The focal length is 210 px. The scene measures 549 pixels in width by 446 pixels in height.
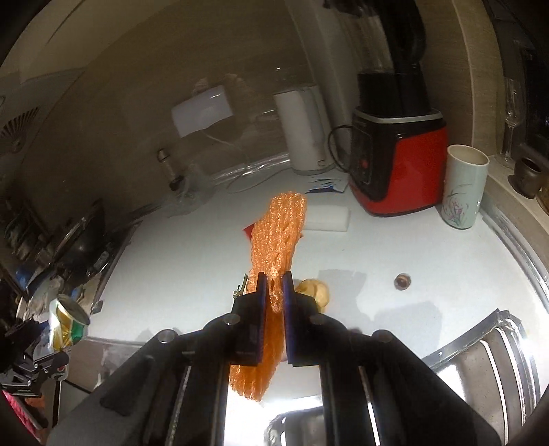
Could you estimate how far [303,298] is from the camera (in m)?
0.097

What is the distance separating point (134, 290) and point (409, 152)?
0.672 metres

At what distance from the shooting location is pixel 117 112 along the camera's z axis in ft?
1.757

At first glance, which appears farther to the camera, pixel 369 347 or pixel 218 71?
pixel 218 71

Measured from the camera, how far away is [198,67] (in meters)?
0.501

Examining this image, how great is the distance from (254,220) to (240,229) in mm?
40

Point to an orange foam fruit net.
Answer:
(278,237)

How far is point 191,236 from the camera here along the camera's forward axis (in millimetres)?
542

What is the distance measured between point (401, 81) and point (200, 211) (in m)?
0.621

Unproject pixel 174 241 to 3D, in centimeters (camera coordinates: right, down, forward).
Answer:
(-28.0, 4.3, 55.3)

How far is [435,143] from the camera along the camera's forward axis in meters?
0.273

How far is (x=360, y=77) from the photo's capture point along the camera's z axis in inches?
11.54

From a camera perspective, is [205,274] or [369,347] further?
[205,274]

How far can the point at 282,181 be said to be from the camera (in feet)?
2.021

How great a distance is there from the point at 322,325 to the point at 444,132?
0.406 m

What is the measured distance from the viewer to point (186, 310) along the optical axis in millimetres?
353

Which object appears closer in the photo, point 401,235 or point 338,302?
point 338,302

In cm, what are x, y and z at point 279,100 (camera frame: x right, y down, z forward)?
(1.4, -33.2, 49.0)
